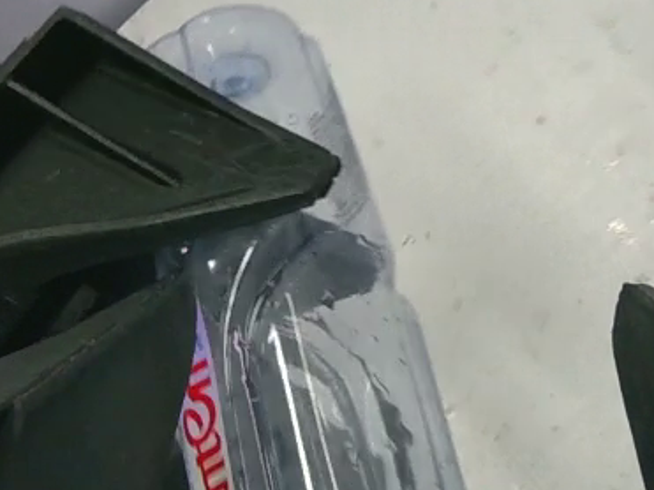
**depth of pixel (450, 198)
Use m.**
0.56 m

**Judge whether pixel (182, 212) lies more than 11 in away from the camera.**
no

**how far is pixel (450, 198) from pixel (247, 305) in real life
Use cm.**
39 cm

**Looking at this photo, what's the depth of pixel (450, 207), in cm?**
55 cm

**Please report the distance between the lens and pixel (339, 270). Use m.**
0.19 m

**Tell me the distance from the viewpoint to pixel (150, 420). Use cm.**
13 cm

